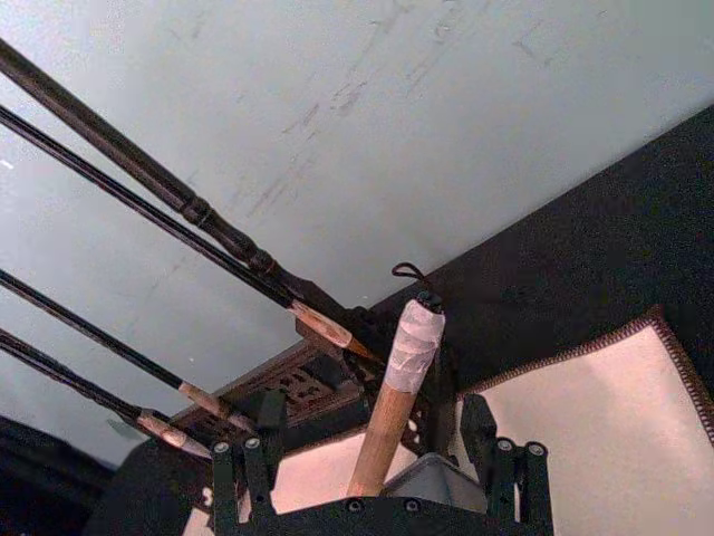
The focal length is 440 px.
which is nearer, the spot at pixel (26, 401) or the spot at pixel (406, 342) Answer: the spot at pixel (406, 342)
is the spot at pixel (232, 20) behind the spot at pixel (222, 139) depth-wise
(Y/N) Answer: N
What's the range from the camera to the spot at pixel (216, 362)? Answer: roughly 0.605 m
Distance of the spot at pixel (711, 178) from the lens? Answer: roughly 0.248 m
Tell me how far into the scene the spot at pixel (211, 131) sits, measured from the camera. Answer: roughly 0.365 m
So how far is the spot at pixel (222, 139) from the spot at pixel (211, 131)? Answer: roughly 0.011 m
